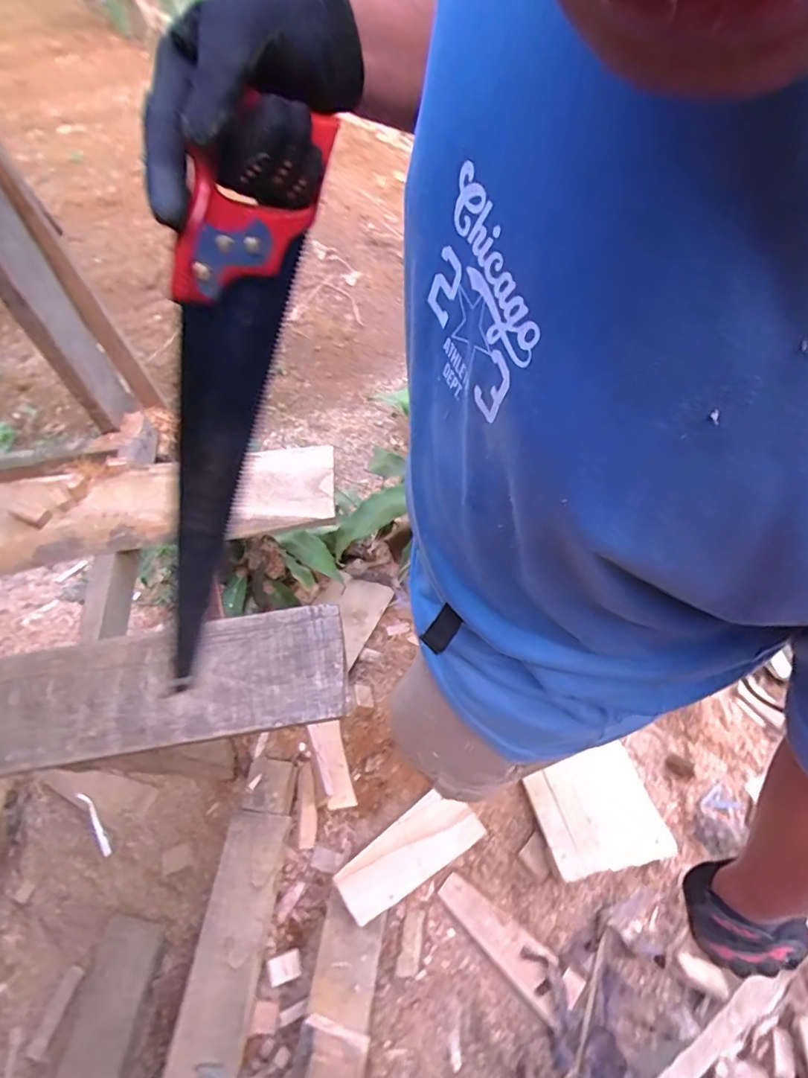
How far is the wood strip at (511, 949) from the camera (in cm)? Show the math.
Edges: (445, 880), (573, 1008)
True size ≈ 36.9 cm
Size in pixels = √((573 - 445)² + (1008 - 880)²) = 181 px
Focal length ≈ 530 px
Distance = focal length · true size / size in pixels = 530 · 36.9 / 181 = 108.0 cm
